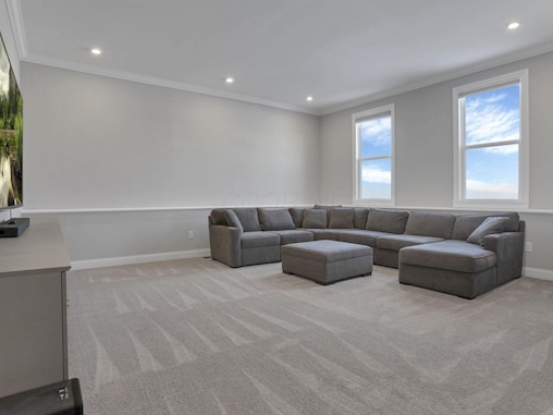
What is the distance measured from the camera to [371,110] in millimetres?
6179

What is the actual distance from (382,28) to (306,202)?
4073 millimetres

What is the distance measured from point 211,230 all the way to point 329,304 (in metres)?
2.73

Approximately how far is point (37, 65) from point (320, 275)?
4.46m

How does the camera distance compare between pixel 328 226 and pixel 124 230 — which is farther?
pixel 328 226

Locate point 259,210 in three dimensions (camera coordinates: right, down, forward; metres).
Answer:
(-0.28, 0.05, 5.84)

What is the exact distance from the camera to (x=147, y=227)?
5251 millimetres

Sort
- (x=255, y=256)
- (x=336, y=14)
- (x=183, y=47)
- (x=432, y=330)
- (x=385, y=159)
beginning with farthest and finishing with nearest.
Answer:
(x=385, y=159) > (x=255, y=256) > (x=183, y=47) > (x=336, y=14) > (x=432, y=330)

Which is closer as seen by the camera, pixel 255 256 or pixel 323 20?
pixel 323 20

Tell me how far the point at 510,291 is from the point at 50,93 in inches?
238

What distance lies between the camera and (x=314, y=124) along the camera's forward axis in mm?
7261

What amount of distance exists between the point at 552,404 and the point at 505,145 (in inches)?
145

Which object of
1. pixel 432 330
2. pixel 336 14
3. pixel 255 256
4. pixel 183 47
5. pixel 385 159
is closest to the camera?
pixel 432 330

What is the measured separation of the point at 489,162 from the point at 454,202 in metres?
0.71

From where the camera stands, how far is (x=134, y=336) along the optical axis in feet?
8.39

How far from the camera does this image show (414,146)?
545 centimetres

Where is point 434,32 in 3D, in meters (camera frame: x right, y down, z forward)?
(1.76, -1.94, 3.64)

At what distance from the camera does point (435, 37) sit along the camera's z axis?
12.4 ft

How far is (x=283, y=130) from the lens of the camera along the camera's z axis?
6.78 metres

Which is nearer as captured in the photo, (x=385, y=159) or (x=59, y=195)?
(x=59, y=195)

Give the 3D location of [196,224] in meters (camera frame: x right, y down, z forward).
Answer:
(-1.33, 0.29, 5.72)

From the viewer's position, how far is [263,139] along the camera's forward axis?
649 centimetres

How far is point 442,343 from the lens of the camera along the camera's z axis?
233cm
